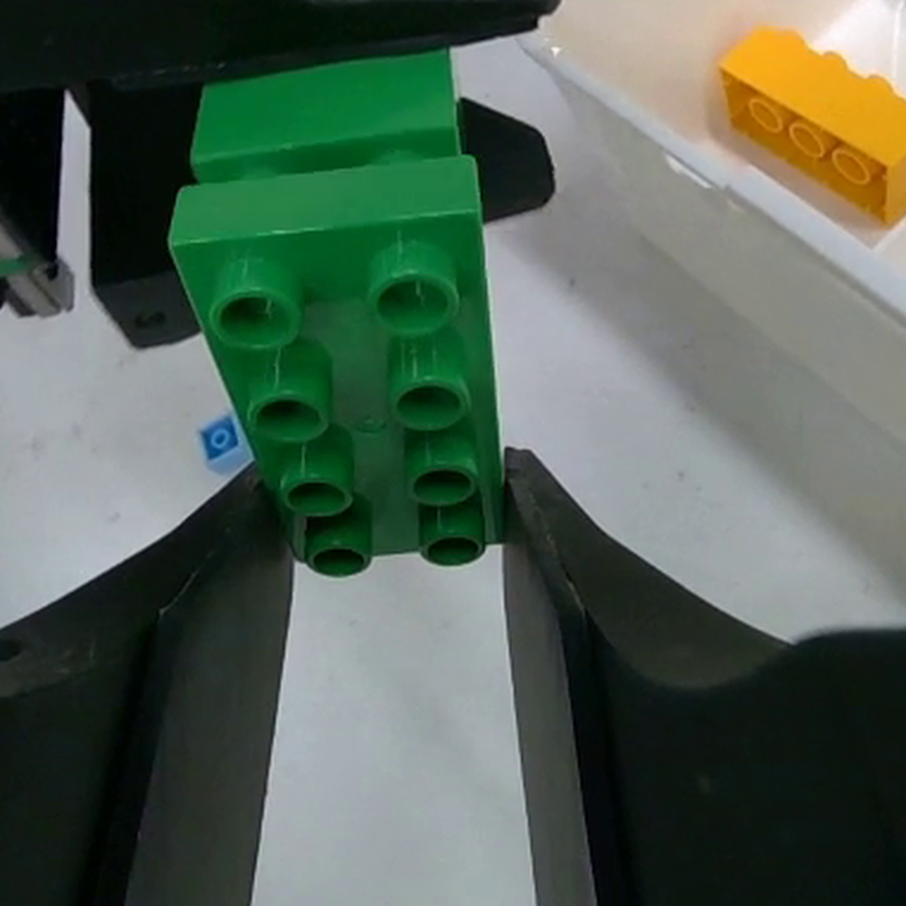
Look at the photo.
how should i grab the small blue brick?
pinch it gently by two opposite sides
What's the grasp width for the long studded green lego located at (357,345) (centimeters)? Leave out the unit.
3.0
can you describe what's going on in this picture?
a dark gripper is holding a green studded toy brick between its fingers, with another green brick right behind it near some black parts. a white bin with a yellow-orange brick in it sits at the upper right, and a small blue brick lies on the pale surface to the left.
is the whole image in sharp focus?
no, it's a bit soft and grainy
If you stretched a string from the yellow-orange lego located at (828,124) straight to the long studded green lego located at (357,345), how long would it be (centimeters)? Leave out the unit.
20.4
